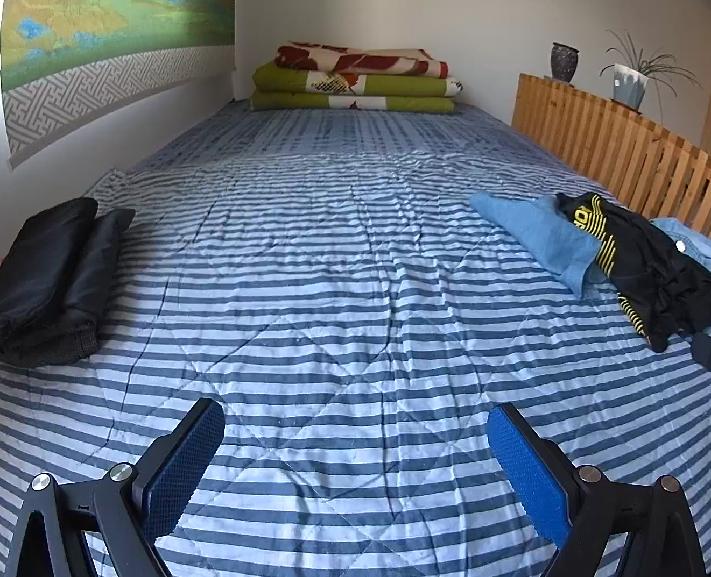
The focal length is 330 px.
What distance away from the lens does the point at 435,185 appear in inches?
23.83

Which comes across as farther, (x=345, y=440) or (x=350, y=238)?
(x=350, y=238)

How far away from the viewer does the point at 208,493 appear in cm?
19.9

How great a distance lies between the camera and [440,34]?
137.2 cm

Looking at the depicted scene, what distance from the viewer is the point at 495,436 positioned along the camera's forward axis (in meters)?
0.103

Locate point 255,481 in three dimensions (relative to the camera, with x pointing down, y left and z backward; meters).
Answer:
(0.145, 0.076, -0.212)

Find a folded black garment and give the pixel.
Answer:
(42, 283)

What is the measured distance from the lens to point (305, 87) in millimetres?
1196

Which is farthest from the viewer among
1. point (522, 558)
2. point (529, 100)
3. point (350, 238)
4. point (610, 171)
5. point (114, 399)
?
point (529, 100)

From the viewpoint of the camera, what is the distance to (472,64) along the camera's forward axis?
147.4cm

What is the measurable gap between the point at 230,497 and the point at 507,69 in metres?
2.155

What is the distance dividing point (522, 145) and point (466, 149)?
0.331m

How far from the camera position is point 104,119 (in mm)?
583

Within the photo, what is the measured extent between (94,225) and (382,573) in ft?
1.780

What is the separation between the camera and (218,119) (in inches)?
48.13

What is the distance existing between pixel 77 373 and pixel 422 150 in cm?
88.5

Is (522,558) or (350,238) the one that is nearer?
(522,558)

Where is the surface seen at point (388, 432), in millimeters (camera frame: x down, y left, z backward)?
(116, -27, -249)

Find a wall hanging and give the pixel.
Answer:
[101, 30]
